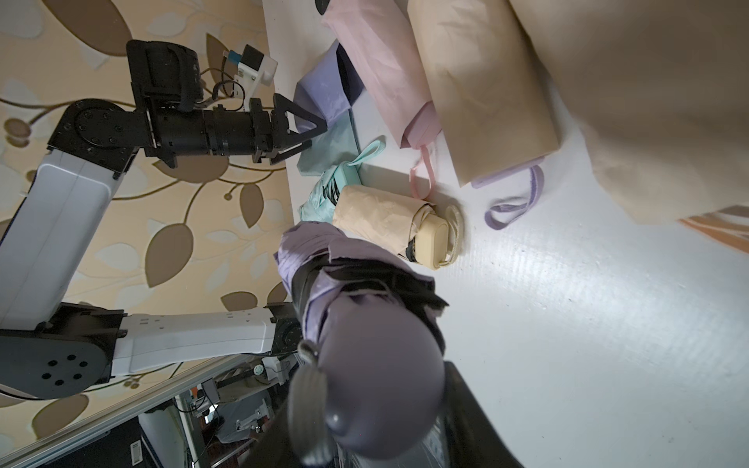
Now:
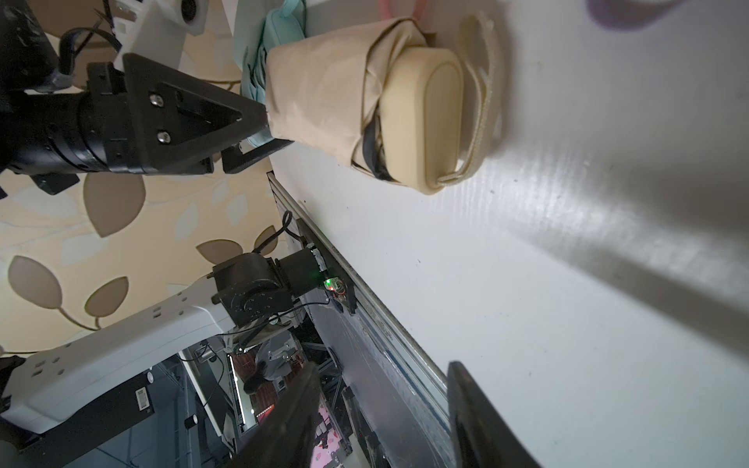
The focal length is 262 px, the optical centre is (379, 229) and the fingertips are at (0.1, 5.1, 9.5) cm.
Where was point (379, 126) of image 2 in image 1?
[414, 241]
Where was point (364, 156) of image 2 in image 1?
[405, 252]
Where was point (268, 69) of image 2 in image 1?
[342, 195]
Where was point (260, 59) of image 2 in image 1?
[330, 185]
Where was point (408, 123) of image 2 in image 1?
[427, 247]
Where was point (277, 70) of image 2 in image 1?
[352, 200]
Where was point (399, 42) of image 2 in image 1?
[425, 214]
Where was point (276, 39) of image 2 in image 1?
[345, 180]
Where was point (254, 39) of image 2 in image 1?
[328, 177]
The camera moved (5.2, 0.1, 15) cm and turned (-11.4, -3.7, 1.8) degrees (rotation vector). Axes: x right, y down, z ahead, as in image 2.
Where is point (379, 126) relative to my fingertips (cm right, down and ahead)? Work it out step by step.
In image 1: (414, 241)
Lens distortion: small, but non-square pixels can throw off triangulation
Estimated depth ~ 10.7 cm
Right of the camera ~ 0.0 cm
Down from the camera ~ -3.9 cm
From the fingertips = (right, down, depth) - fingertips = (0.0, -3.9, 10.7) - (0.1, 5.1, 9.5) = (-0.1, -9.0, 1.2) cm
Between the fingers? no
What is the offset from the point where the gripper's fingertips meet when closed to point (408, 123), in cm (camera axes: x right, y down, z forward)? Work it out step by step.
In image 1: (427, 247)
Lens distortion: small, but non-square pixels can throw off triangulation
Estimated depth ~ 9.7 cm
Right of the camera ~ 1.1 cm
Down from the camera ~ -3.7 cm
From the fingertips = (right, down, depth) - fingertips = (1.1, -3.7, 9.7) - (0.1, 5.1, 9.5) = (1.0, -8.8, 0.2) cm
Between the fingers? no
